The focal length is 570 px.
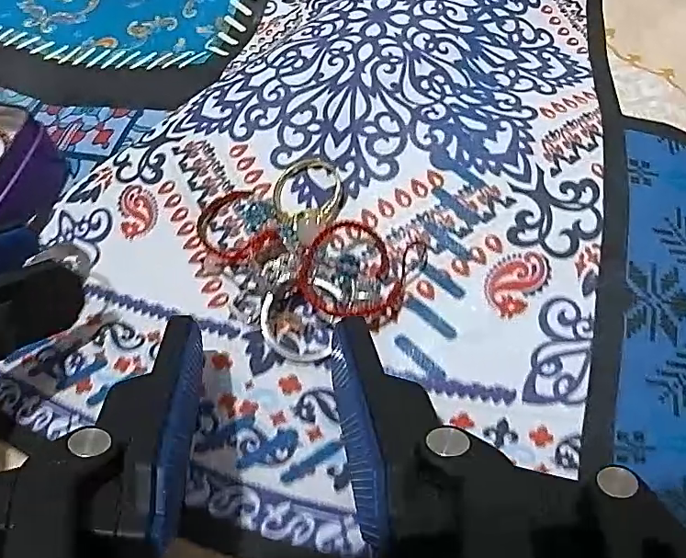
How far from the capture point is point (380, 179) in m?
0.15

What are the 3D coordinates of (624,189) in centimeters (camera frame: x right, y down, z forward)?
(7.7, -2.1, 13.9)

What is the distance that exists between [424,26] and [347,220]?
0.240 feet

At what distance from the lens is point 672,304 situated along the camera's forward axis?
0.12 meters

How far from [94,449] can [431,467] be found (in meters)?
0.05

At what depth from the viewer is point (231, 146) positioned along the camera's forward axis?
0.533ft

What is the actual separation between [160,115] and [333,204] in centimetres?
12.1

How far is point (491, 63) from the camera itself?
0.553 feet

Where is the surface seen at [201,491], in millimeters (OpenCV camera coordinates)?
(-27, 44, 107)

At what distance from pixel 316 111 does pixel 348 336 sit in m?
0.08

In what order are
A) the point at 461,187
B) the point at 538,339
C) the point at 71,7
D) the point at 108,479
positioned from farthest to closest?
the point at 71,7, the point at 461,187, the point at 538,339, the point at 108,479

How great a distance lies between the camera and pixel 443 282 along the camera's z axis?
0.451ft

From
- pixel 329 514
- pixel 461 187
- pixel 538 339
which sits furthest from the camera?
pixel 461 187

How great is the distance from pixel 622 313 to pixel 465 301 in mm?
39

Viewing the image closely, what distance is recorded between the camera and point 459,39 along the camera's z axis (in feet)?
0.56

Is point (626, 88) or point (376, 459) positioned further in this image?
point (626, 88)

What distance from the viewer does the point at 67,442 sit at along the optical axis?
75 millimetres

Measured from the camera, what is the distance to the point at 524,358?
12.3cm

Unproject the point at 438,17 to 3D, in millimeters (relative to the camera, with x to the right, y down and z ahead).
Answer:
(34, -84, 170)

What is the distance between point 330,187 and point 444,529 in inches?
4.04

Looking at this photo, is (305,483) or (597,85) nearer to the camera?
(305,483)

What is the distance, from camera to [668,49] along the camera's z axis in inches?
6.97
